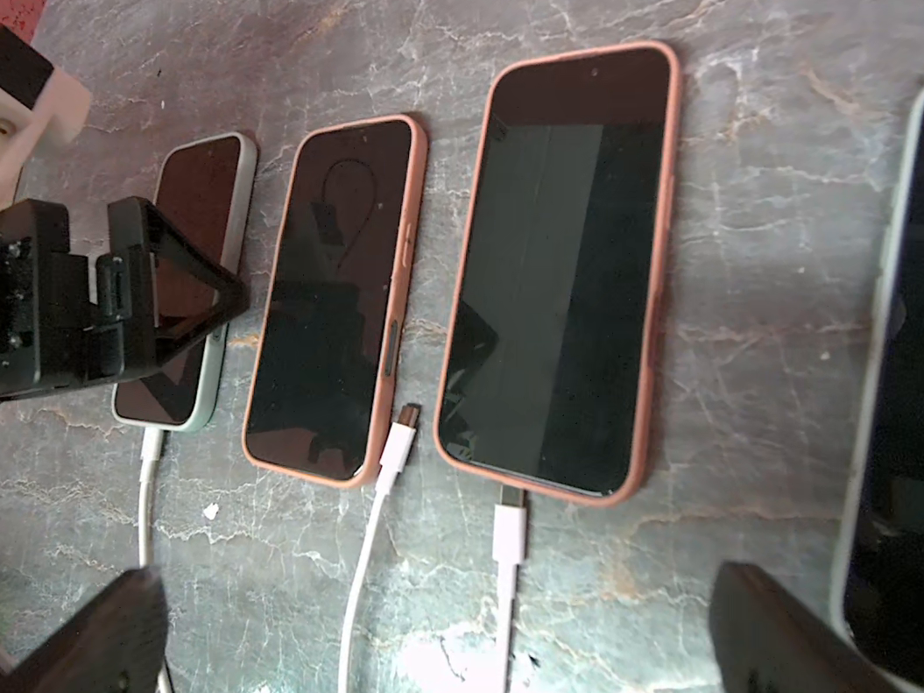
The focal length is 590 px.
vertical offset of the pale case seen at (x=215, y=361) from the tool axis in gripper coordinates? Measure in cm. 8.6cm down
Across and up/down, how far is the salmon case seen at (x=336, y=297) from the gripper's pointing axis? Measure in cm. 4.3cm to the left, then 4.1cm down
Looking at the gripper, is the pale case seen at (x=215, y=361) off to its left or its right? left
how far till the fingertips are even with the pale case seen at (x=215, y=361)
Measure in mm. 186mm
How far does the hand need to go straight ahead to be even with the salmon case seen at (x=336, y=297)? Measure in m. 0.168m
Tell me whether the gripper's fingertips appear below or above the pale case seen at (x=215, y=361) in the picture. below
